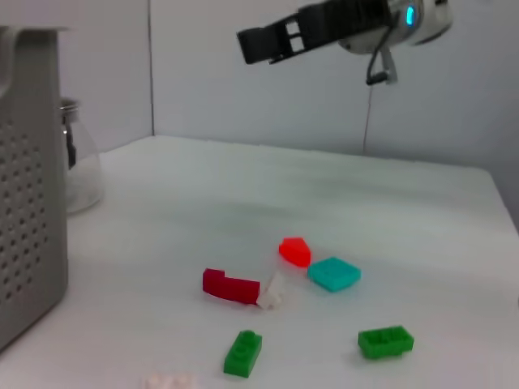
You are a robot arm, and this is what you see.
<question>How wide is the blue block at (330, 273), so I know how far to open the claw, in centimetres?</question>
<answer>Probably around 3.6cm.</answer>
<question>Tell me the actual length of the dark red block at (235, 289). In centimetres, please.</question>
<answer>It's about 4.8cm long.</answer>
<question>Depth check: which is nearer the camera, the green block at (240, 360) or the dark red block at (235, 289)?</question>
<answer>The closer one is the green block.</answer>
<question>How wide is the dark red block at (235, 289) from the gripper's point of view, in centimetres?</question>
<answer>Something like 1.7cm.</answer>
